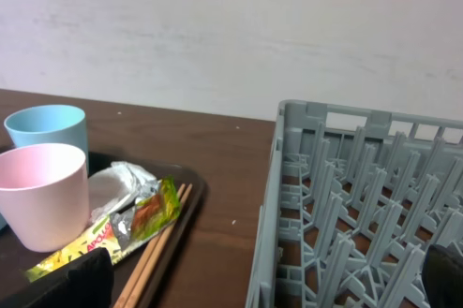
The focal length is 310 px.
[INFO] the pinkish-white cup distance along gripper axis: 0.184m
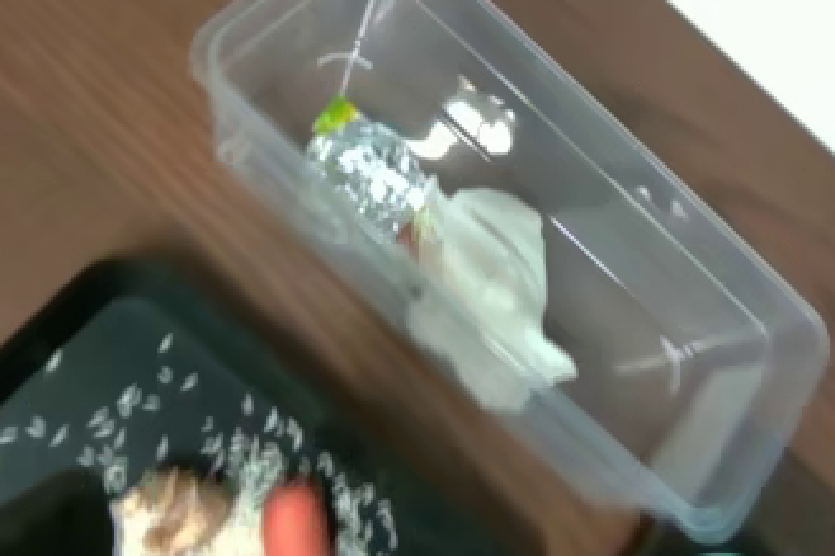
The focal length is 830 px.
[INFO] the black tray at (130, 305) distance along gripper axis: 0.262m
